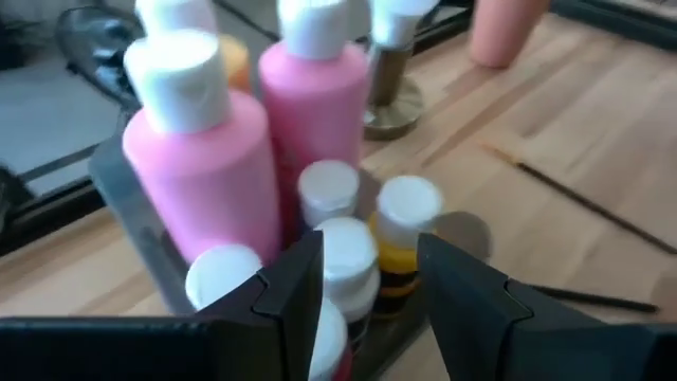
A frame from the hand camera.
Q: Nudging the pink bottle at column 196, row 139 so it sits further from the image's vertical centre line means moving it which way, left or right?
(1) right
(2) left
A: (2) left
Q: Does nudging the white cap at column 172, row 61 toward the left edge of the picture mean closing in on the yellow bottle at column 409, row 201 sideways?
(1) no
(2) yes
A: (1) no
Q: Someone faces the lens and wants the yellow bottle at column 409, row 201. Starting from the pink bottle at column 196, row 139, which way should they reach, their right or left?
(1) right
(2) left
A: (2) left
